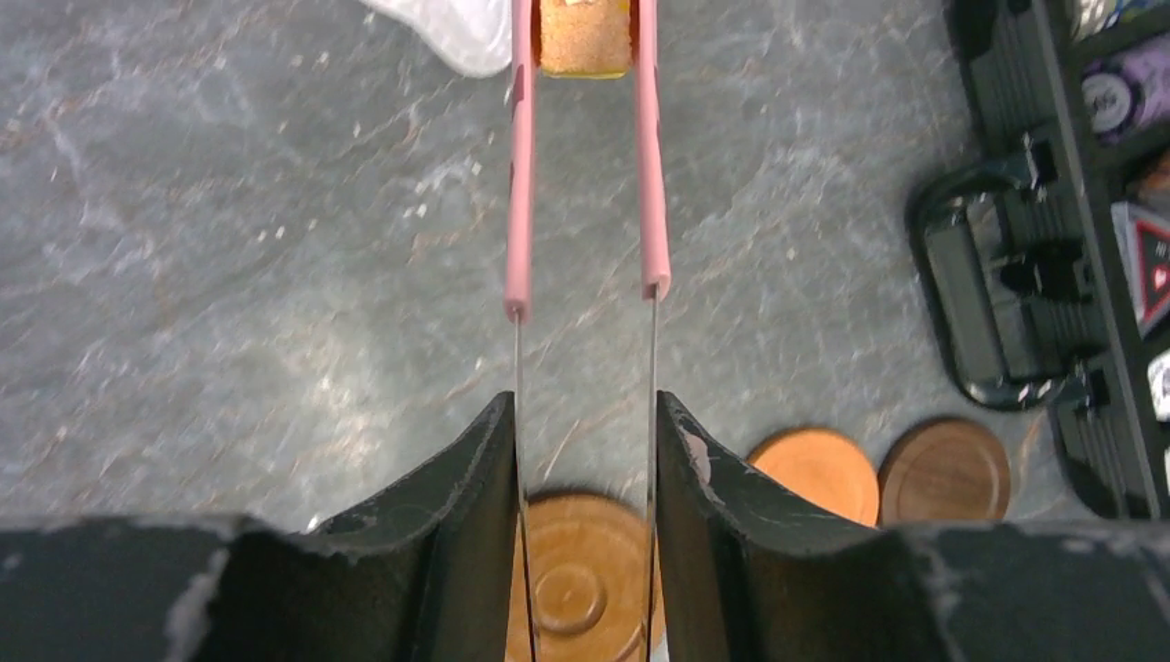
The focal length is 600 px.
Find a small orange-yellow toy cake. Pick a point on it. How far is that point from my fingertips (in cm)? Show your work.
Where the fingertips would meet: pixel (586, 408), depth ≈ 14.9 cm
Small orange-yellow toy cake: pixel (585, 35), depth ≈ 15.7 cm
Forward = object depth − fingertip depth = 15.7 − 14.9 = 0.8 cm
Right of the fingertips ≈ 0.0 cm
Down from the fingertips ≈ -9.7 cm
Straight-line distance = √(forward² + right² + down²) = √(0.8² + 0.0² + (-9.7)²) = 9.7 cm
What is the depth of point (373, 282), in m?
0.268
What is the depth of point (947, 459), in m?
0.340
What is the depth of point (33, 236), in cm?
23.8
